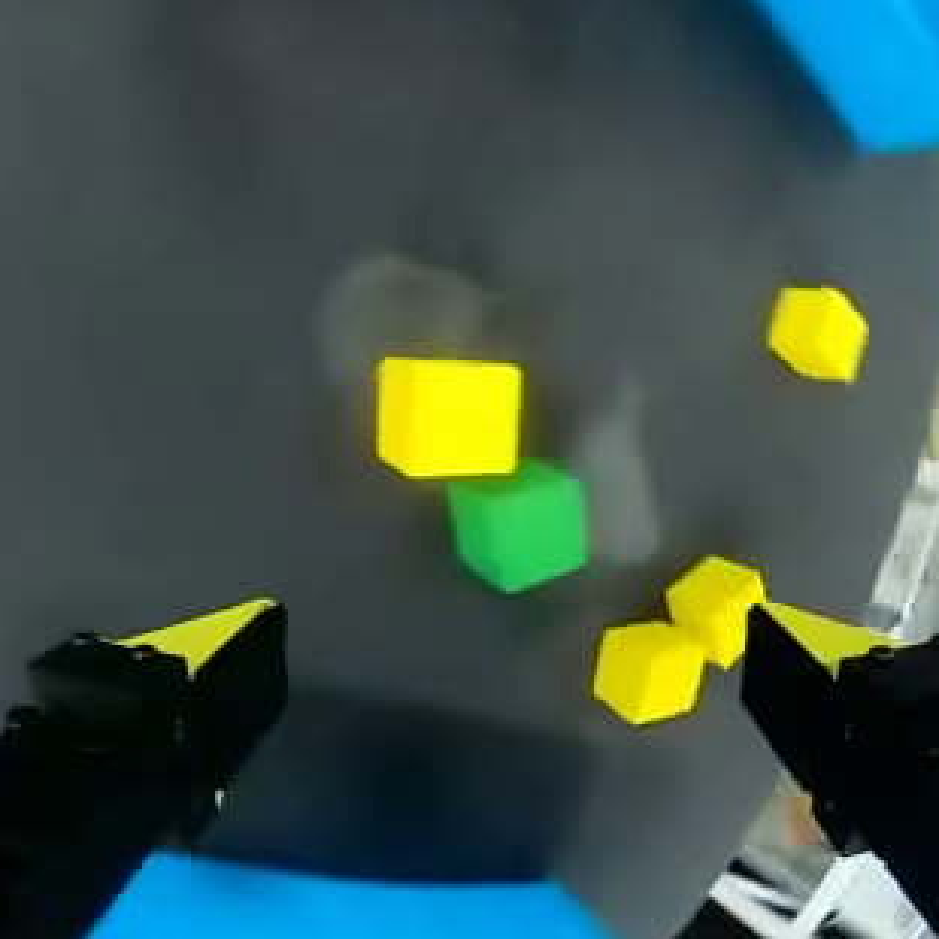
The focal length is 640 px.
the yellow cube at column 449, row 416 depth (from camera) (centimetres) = 16
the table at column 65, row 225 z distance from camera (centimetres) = 13
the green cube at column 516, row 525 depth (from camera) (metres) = 0.17
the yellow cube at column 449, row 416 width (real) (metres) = 0.04
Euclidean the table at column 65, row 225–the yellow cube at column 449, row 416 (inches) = 5
